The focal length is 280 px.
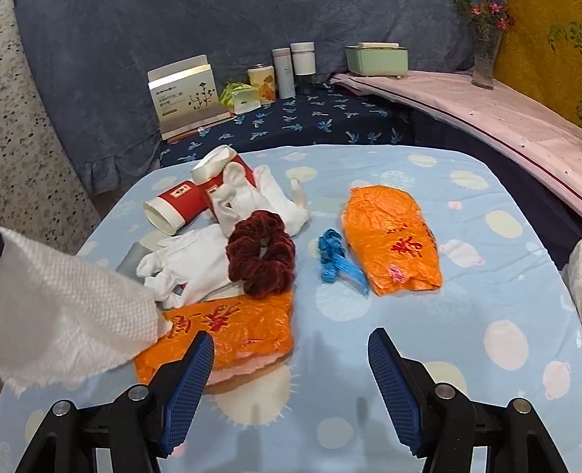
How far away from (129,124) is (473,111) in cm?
95.5

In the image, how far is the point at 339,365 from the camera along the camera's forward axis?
0.193m

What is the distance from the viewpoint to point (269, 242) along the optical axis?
0.853 ft

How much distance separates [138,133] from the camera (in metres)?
0.795

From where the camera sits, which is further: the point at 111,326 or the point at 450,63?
the point at 450,63

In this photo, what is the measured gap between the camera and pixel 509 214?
0.292m

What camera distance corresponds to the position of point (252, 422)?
16.7cm

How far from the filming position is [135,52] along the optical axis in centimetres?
65.8

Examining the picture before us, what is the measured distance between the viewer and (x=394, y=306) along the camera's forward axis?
225 mm

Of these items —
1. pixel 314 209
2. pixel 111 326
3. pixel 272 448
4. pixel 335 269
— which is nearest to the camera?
pixel 272 448

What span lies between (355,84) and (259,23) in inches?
15.04

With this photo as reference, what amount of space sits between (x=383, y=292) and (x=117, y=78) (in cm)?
93.6

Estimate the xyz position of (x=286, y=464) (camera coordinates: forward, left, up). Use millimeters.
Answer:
(141, 3, -145)

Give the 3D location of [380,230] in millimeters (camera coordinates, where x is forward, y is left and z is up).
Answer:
(273, -88, 7)

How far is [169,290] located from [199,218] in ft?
0.455

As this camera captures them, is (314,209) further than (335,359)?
Yes

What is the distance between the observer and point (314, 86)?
0.958m

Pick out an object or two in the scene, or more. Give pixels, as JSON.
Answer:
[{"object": "paper towel", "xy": [68, 314]}]
